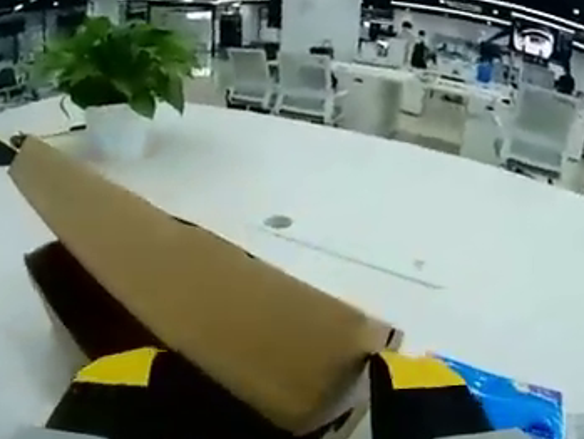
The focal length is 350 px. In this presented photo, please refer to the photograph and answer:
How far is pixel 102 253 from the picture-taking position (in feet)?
0.419

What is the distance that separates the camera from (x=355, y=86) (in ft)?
9.660

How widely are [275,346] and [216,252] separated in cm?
3.9

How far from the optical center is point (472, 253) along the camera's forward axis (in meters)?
0.482

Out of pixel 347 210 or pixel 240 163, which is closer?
pixel 347 210

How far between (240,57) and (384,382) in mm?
3310

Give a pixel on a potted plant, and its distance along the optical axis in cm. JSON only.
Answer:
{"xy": [117, 72], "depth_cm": 59.8}

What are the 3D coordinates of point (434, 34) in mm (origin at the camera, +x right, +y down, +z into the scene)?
(2567, -3150, 5212)

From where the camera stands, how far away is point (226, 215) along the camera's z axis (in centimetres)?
53.5

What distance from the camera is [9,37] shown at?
3.914m

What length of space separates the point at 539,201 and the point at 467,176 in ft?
0.638

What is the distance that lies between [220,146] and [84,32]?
418 mm

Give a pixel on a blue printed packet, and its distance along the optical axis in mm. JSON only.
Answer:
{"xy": [507, 401], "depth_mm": 194}

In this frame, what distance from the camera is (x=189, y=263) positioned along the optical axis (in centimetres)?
11.7

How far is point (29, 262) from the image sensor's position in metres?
0.251

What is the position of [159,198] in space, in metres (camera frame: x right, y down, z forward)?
(-0.222, -0.034, 0.566)

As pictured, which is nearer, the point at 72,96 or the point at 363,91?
the point at 72,96

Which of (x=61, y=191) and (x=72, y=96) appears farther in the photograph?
(x=72, y=96)

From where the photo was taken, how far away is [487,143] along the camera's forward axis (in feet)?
7.876

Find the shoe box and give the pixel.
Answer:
(183, 419)

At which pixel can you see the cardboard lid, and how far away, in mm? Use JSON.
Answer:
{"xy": [196, 284], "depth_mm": 113}
